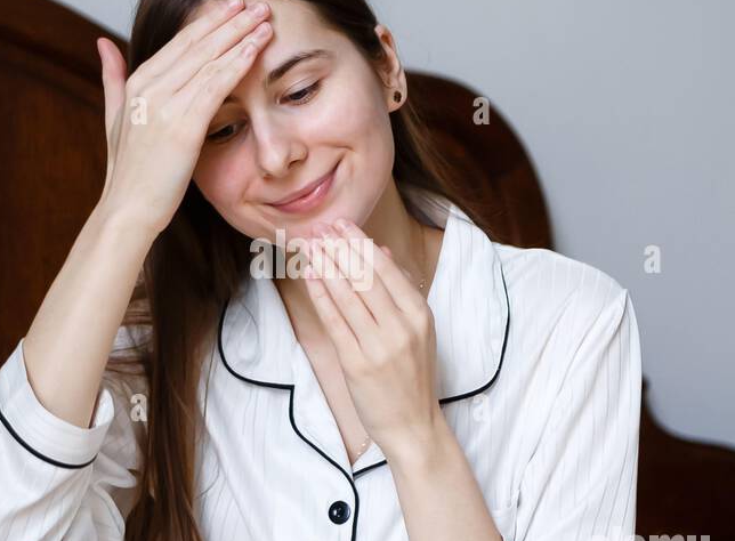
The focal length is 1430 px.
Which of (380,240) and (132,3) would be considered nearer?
(380,240)

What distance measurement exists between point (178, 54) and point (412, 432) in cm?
38

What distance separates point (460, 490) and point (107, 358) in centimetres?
34

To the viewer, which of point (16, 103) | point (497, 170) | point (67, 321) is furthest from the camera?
point (497, 170)

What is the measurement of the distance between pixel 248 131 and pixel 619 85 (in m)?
1.29

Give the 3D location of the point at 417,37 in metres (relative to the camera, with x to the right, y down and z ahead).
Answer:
(0.08, -0.36, 2.25)

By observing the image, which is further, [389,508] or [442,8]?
[442,8]

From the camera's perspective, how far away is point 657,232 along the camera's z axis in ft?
7.99

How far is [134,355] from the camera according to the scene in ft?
4.48

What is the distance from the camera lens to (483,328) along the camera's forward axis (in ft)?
4.49

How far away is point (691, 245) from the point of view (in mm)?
2469

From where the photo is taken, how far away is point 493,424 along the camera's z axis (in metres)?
1.33

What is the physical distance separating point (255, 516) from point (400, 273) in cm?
28

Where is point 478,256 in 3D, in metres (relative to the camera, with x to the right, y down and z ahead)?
(0.11, -0.01, 1.43)

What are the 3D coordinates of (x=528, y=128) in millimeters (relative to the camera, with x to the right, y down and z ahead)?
(261, -230, 2344)

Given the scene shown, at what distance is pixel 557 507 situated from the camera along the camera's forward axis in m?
1.26

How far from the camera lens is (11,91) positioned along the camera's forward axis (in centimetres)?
188

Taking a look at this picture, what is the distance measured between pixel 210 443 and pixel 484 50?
3.72 ft

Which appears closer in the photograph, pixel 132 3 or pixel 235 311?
pixel 235 311

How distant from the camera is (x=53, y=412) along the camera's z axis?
3.75 feet

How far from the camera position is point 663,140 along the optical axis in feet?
8.03

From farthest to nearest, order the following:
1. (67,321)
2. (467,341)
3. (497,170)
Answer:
(497,170)
(467,341)
(67,321)

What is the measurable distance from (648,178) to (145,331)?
1.24 metres
